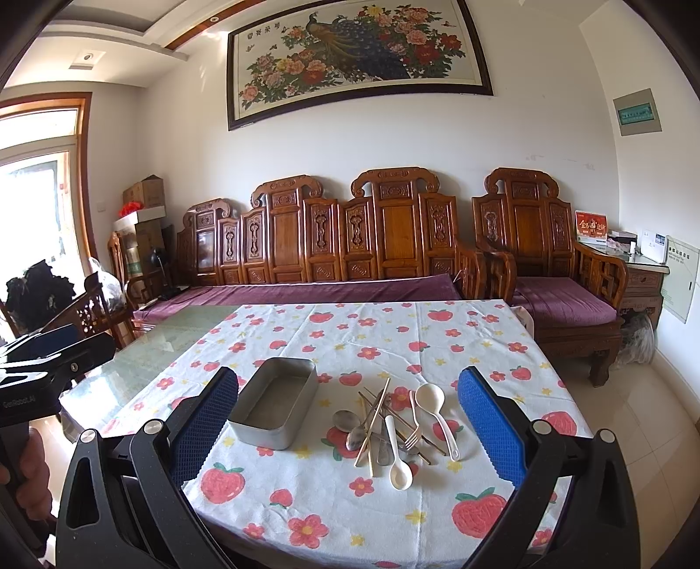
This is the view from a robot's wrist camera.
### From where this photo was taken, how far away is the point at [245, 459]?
37.0 cm

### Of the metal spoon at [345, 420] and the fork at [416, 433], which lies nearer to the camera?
The fork

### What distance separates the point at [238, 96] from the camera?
144.9 cm

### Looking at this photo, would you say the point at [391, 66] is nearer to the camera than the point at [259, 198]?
Yep

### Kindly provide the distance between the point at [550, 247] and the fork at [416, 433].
151.9 cm

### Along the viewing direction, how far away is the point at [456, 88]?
118.2 cm

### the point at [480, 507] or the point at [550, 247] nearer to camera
The point at [480, 507]

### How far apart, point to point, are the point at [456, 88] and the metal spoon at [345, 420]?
177.8 cm

